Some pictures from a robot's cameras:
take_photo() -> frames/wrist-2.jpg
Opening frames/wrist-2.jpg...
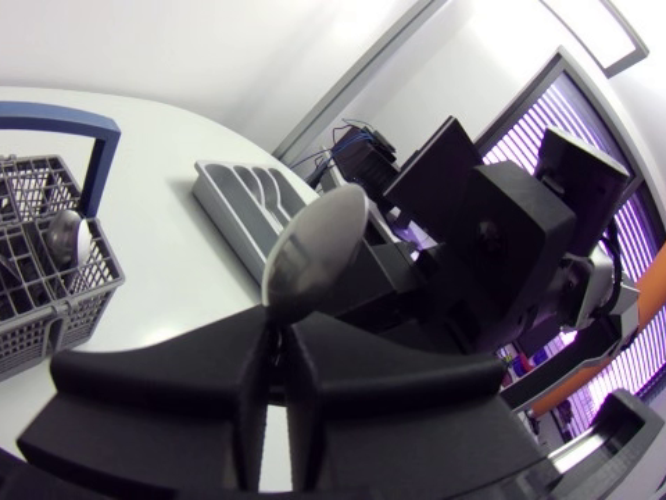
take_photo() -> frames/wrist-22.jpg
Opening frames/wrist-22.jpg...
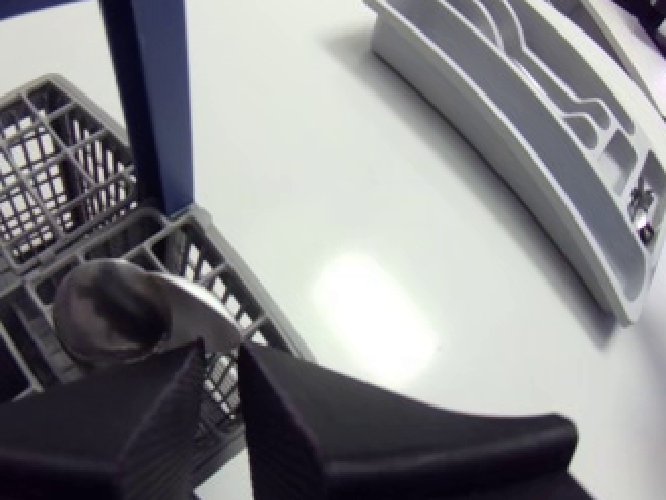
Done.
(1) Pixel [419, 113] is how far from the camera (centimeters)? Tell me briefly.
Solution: The z-distance from the camera to pixel [419, 113] is 38.4 centimetres.
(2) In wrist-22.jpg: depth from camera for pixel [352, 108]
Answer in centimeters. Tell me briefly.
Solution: Looking through the camera, pixel [352, 108] is about 35.8 centimetres away.
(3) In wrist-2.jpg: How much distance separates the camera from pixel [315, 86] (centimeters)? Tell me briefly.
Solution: Pixel [315, 86] lies at roughly 118.9 centimetres from the camera.
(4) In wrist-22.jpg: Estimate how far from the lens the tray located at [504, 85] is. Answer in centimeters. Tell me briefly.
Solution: From where the picture was taken, the tray located at [504, 85] is about 39.6 centimetres away.
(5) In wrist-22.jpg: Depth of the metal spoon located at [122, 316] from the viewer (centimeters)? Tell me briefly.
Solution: The z-distance from the camera to the metal spoon located at [122, 316] is 9.0 centimetres.
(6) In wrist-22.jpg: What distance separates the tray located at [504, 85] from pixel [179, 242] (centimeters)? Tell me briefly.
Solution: Pixel [179, 242] lies at a distance from the tray located at [504, 85] of about 36.8 centimetres.
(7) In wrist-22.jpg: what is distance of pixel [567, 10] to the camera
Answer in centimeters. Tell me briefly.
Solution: From where the picture was taken, pixel [567, 10] is about 95.9 centimetres away.
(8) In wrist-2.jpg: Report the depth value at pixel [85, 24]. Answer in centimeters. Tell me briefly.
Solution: The depth of pixel [85, 24] is 32.5 centimetres.
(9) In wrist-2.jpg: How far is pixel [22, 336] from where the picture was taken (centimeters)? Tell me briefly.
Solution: Relative to the camera, pixel [22, 336] sits at a depth of 13.0 centimetres.
